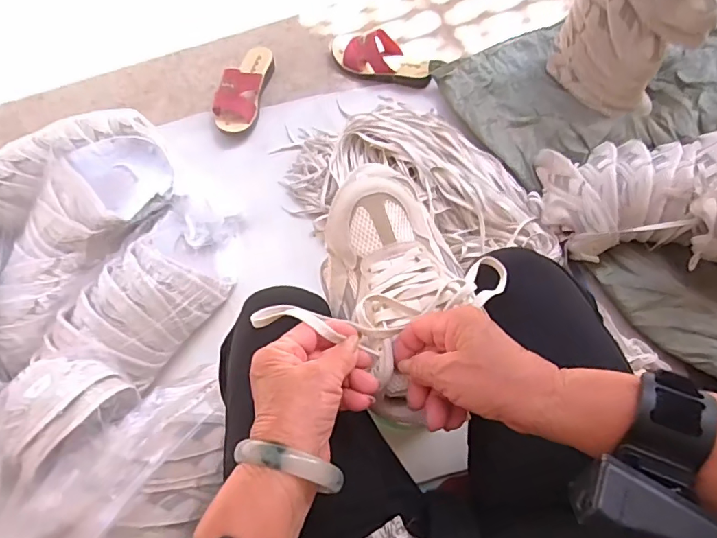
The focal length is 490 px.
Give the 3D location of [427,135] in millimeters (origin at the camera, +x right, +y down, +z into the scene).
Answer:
(124, -239, 875)

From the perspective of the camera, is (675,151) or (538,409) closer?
(538,409)

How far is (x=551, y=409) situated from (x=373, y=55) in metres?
0.944

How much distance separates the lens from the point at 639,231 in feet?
2.711

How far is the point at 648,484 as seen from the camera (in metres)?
0.236

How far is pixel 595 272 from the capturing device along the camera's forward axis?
87.0 centimetres

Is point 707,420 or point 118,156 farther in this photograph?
point 118,156

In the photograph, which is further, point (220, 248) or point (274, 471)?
point (220, 248)

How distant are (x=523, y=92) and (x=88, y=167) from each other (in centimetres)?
87.9

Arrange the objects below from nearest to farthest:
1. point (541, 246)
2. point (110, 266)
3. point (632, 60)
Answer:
point (110, 266), point (541, 246), point (632, 60)

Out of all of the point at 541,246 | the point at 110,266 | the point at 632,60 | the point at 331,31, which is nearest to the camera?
the point at 110,266

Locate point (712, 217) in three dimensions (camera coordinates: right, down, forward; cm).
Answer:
(52.5, -7.6, 72.5)

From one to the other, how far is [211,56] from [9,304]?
2.270 ft

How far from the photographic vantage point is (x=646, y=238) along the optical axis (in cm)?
84.4

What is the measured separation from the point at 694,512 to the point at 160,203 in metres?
0.784

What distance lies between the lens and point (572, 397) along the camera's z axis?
0.271 metres

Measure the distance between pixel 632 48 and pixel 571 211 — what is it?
0.383 metres

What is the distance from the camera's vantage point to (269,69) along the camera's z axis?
108.3 cm

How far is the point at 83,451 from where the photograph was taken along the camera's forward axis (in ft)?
1.996

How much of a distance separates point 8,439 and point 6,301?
247 millimetres

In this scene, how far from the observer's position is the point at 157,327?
0.756m

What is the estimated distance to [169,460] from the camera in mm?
653

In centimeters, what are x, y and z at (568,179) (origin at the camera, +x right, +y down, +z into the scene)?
(36.1, -15.4, 84.0)
